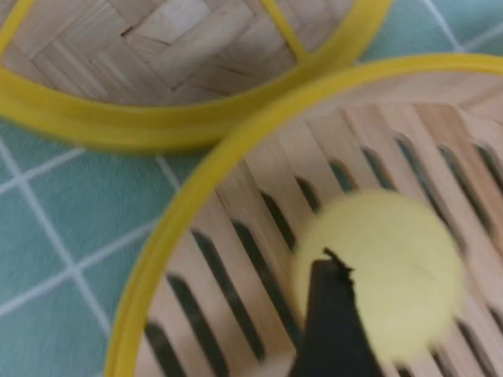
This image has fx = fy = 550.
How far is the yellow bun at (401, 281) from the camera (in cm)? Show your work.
Physical span ≈ 4.7 cm
Opposite edges: (306, 227), (455, 312)
Apparent span = √((455 - 306)² + (312 - 227)²) = 172 px
Distance from the camera = focal length · physical span / apparent span = 550 · 4.7 / 172 = 15.0 cm
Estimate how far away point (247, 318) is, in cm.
16.2
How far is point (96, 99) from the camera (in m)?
0.194
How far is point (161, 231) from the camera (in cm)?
14.7
